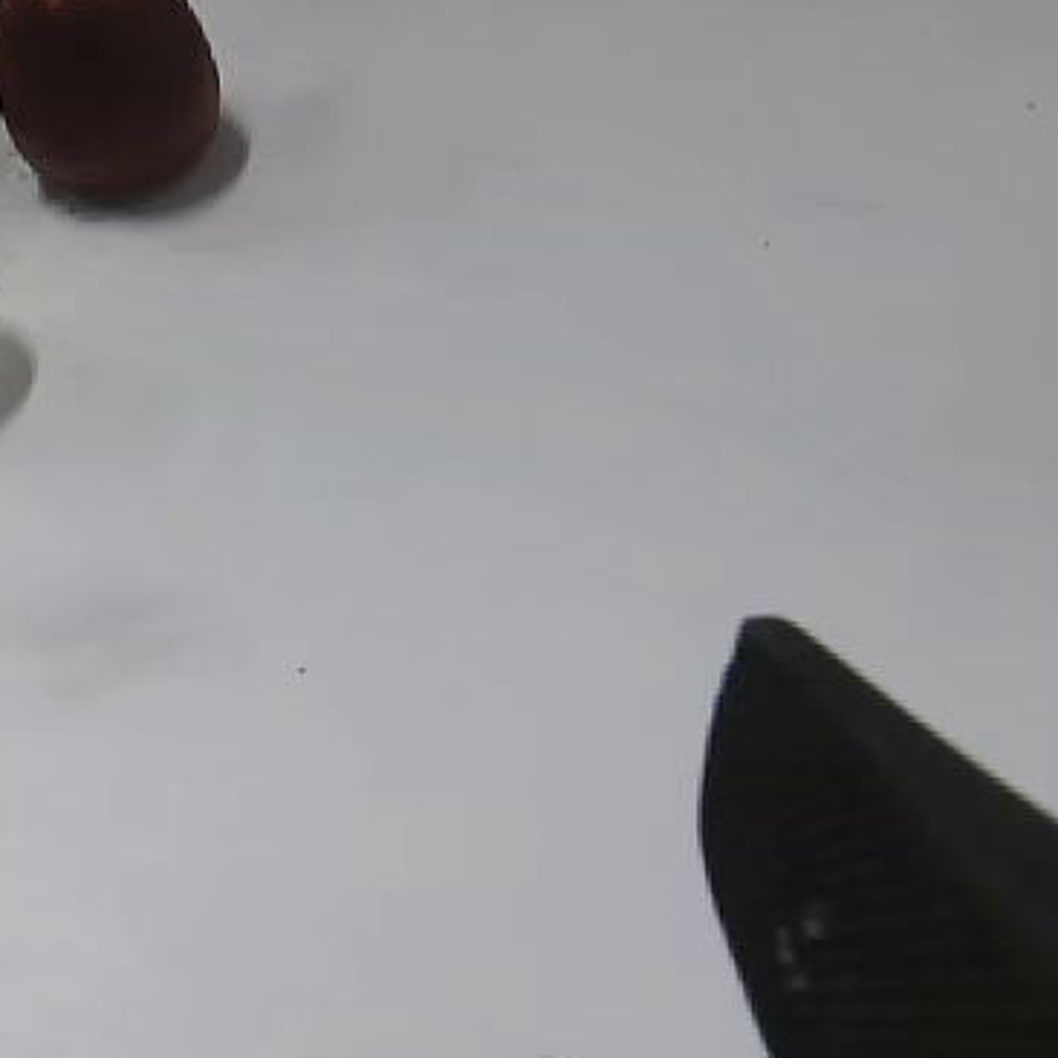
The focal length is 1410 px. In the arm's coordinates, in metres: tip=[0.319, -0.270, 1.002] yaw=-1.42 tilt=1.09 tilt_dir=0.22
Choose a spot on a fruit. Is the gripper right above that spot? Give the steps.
Fruit: pixel (99, 65)
Going straight down, the gripper lands: below the picture
Offset right in the picture: about -0.080 m
Offset up in the picture: about 0.272 m
Picture right, in the arm's axes = (cos(yaw), sin(yaw)) = (cos(-1.42), sin(-1.42)) = (0.150, -0.989)
Picture up, in the arm's axes = (-sin(yaw), cos(yaw)) = (0.989, 0.150)
Move = offset right * picture right + offset up * picture up = -0.080 * (0.150, -0.989) + 0.272 * (0.989, 0.150) = (0.257, 0.120) m
Target = tip + move = (0.319, -0.270) + (0.257, 0.120) = (0.576, -0.150) m
Distance to move = sqrt(0.257^2 + 0.120^2) = 0.284 m
Lined up (within 0.02 m)? 0.284 >= 0.02, so no
